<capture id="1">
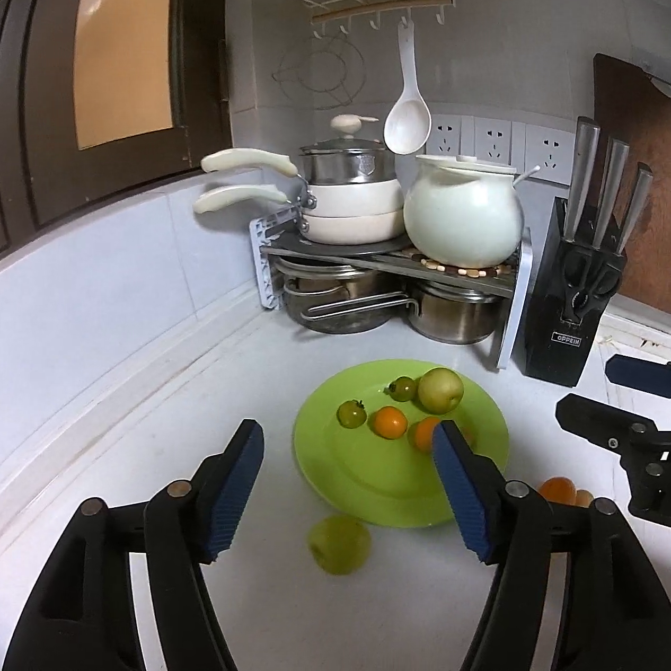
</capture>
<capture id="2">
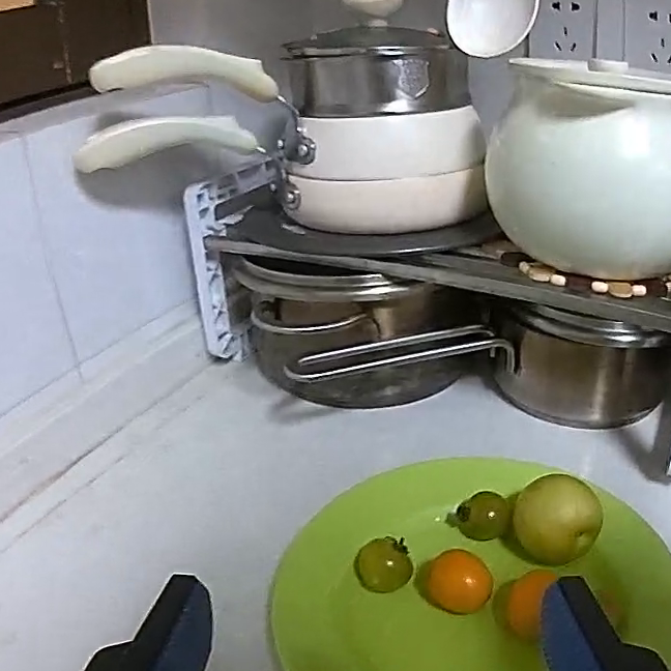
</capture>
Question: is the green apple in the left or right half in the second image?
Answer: right

